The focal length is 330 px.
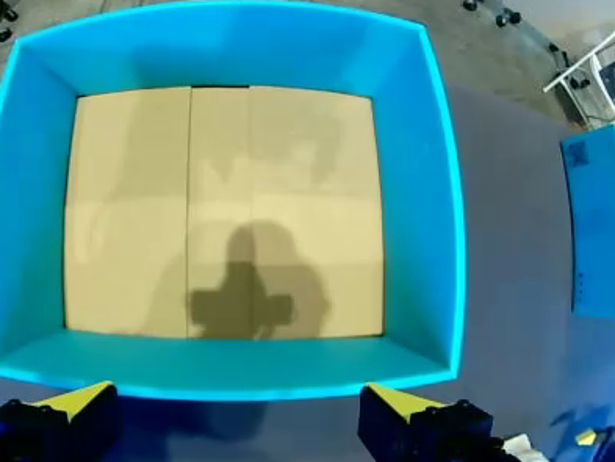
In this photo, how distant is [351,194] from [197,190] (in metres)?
0.164

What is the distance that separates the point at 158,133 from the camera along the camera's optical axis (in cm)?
32.4

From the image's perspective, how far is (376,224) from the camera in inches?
14.36

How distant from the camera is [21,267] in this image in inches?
8.26

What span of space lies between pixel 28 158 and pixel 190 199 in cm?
17.3

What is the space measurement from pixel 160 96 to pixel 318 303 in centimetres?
28.9

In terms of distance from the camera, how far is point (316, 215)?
1.152ft

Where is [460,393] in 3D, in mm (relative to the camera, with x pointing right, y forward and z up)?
(220, 379, -209)

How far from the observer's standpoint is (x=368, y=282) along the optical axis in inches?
14.02

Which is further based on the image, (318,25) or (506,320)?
(506,320)

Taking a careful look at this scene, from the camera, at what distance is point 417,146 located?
28.9 cm

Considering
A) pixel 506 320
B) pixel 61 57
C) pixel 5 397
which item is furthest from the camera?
pixel 506 320

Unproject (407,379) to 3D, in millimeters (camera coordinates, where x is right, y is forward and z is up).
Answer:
(76, 215, -103)

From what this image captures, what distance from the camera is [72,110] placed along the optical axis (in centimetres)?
29.9

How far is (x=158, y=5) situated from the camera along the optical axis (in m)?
0.208

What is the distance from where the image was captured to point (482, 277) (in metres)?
0.398

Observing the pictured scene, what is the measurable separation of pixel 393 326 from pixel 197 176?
0.258 m

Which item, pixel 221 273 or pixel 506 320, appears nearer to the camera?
pixel 221 273

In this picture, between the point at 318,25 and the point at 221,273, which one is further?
the point at 221,273

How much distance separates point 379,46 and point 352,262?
0.734 feet

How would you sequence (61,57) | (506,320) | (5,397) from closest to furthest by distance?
(61,57) < (5,397) < (506,320)

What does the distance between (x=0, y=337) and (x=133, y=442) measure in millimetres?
209

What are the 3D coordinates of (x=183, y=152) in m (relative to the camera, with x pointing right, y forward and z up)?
(-0.128, 0.328, 0.086)
